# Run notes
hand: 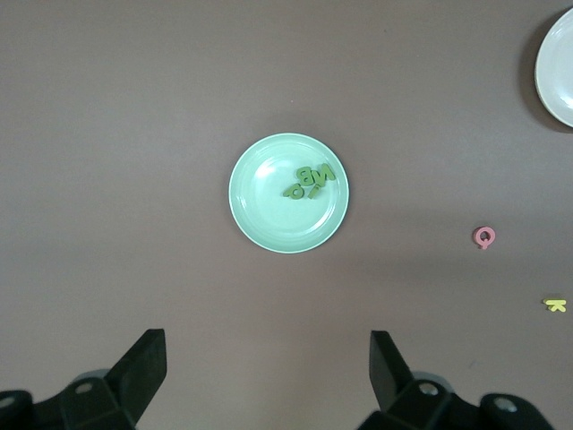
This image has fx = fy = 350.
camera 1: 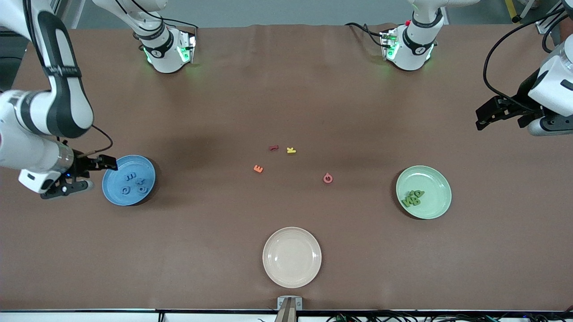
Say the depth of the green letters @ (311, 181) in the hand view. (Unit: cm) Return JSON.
{"estimate_cm": 58.6}
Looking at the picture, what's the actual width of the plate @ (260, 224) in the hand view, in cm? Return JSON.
{"estimate_cm": 20.0}
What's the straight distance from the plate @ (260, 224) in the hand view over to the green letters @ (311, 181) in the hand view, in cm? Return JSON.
{"estimate_cm": 11.5}
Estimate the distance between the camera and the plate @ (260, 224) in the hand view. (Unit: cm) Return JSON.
{"estimate_cm": 60.3}
